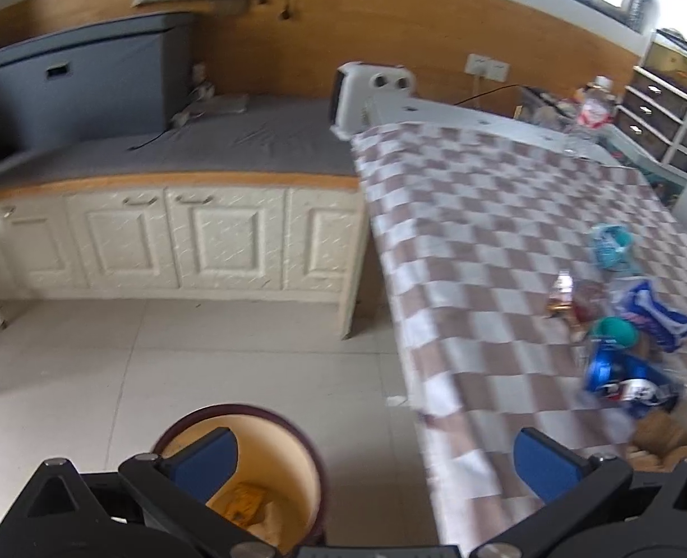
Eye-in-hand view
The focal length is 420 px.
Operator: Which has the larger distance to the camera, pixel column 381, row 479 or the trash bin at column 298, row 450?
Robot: pixel column 381, row 479
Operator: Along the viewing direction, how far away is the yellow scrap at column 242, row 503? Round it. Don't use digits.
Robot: sixty-five centimetres
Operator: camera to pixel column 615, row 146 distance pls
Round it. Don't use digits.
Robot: one hundred twenty-one centimetres
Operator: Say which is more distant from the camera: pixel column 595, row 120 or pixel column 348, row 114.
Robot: pixel column 348, row 114
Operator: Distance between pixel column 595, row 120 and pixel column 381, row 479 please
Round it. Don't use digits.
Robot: ninety-nine centimetres
